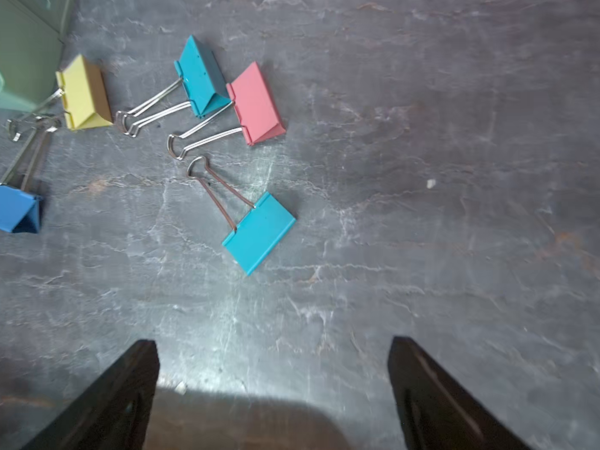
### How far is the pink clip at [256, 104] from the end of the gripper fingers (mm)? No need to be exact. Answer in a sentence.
The pink clip at [256, 104] lies roughly 176 mm from the fingertips.

